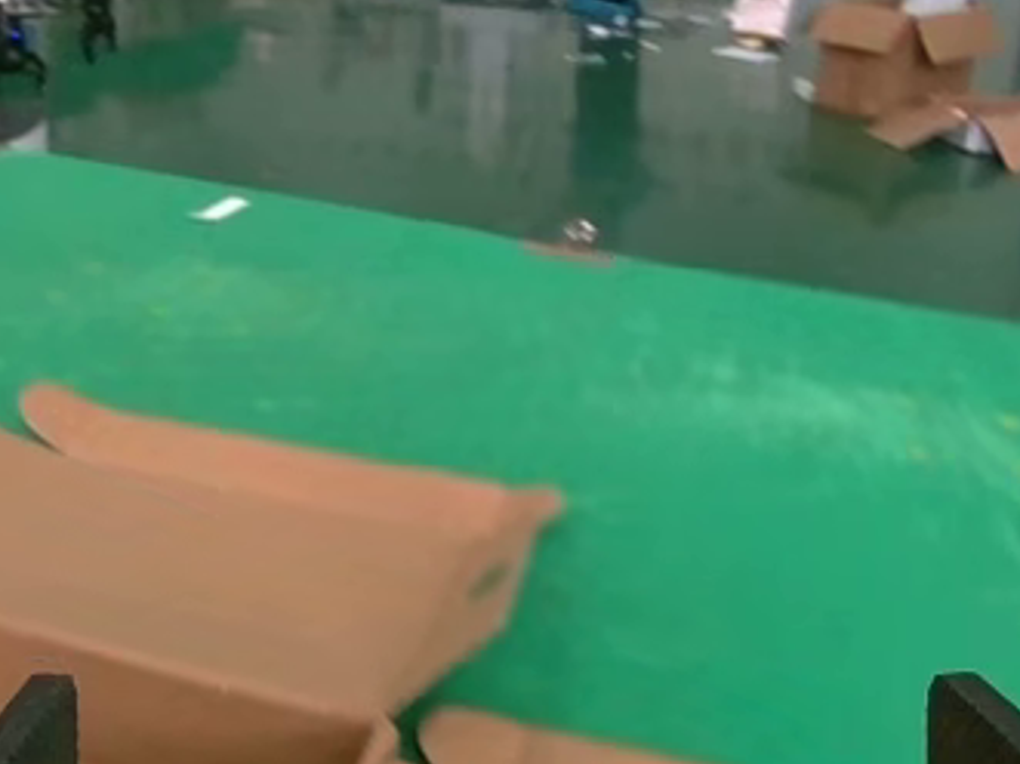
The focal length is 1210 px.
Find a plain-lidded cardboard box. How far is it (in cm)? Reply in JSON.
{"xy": [889, 63], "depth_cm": 361.5}
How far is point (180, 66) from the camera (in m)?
4.286
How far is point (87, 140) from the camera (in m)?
3.334
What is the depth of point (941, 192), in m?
3.198
